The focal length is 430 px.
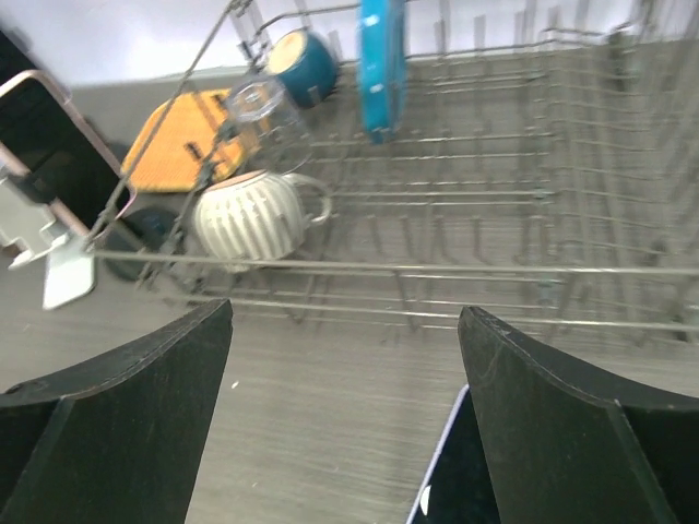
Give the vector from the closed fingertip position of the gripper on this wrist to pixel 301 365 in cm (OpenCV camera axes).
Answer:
(-4.6, 8.5, 27.7)

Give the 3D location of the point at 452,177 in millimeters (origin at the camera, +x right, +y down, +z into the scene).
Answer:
(119, -99, 502)

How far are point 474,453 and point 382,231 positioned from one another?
0.806 feet

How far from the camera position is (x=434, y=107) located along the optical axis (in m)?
0.566

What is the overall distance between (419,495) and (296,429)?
0.123m

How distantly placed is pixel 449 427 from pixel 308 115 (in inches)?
17.74

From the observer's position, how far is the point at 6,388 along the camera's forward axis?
0.492 metres

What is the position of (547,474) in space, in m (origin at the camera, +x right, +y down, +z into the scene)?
(0.038, 0.041, 0.081)

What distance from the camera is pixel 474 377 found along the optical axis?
0.424ft

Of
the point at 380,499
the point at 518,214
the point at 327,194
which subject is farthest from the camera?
the point at 518,214

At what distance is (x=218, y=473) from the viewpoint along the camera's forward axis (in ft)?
1.277

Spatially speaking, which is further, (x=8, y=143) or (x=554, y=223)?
(x=554, y=223)

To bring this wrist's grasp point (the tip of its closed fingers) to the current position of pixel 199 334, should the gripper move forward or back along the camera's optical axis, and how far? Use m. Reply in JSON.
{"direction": "back", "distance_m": 0.031}

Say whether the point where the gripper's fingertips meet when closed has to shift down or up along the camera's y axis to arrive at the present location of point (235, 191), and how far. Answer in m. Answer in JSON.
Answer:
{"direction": "up", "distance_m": 0.079}

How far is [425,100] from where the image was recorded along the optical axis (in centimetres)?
57.6

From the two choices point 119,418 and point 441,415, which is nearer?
point 119,418

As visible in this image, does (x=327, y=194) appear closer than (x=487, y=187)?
Yes

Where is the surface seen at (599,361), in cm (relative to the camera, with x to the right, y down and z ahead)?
(21.5, 8.7, 36.7)

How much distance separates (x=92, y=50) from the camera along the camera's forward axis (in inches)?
31.47

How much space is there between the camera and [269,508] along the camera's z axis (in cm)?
36.5

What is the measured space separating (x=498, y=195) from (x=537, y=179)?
0.158 feet

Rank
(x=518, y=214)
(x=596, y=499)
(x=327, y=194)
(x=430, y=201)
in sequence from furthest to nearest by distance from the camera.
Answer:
(x=430, y=201), (x=518, y=214), (x=327, y=194), (x=596, y=499)

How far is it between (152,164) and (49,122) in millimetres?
247

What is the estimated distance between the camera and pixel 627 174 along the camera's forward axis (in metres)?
0.452

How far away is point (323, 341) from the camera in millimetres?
434

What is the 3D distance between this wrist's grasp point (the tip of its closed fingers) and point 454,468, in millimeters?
257

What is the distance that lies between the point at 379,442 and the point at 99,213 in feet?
1.169
